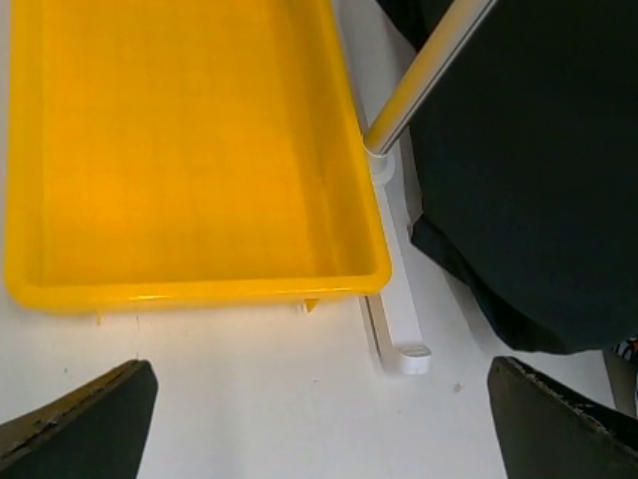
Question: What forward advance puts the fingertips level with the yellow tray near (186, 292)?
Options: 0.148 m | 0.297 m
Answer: 0.148 m

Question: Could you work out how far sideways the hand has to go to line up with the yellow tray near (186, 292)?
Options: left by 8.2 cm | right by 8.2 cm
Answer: left by 8.2 cm

